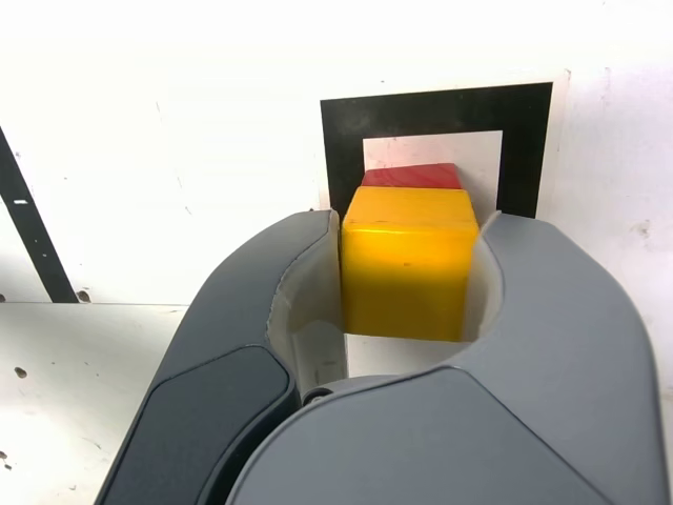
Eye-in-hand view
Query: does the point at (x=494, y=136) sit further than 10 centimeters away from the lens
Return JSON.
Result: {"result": true}
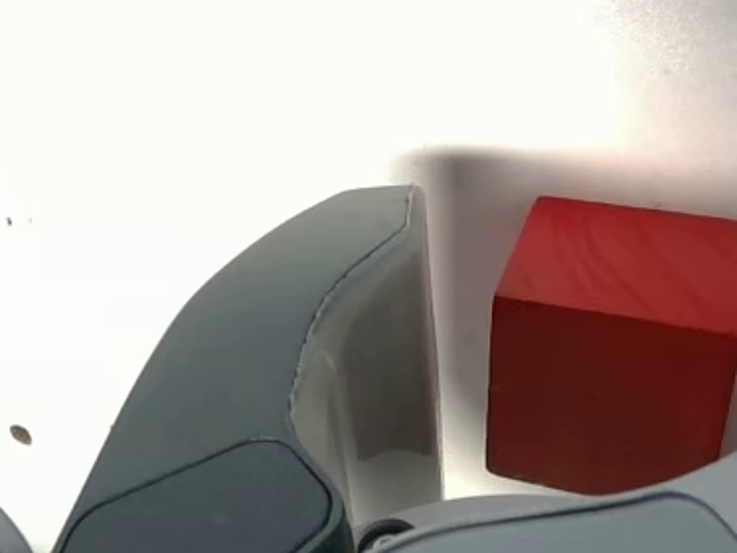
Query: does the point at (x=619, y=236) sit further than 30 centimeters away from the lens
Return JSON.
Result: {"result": false}
